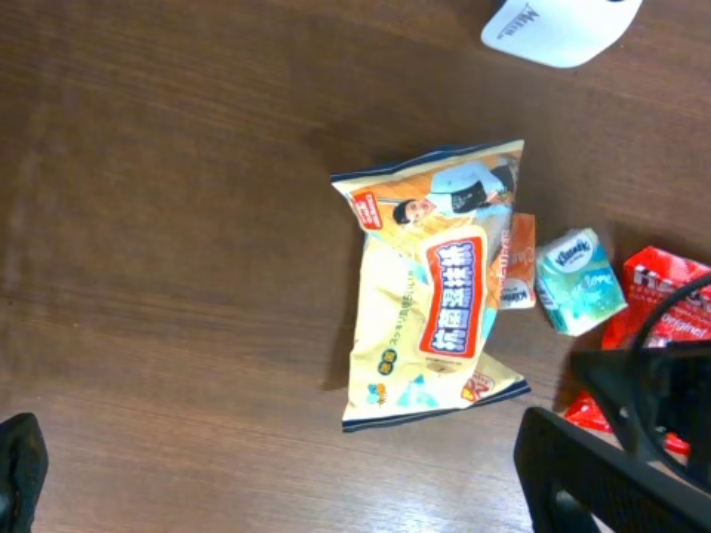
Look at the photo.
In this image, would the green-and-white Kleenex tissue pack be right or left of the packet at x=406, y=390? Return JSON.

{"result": "right"}

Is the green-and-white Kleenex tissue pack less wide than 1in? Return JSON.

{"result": false}

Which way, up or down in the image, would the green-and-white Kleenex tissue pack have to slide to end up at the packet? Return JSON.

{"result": "down"}

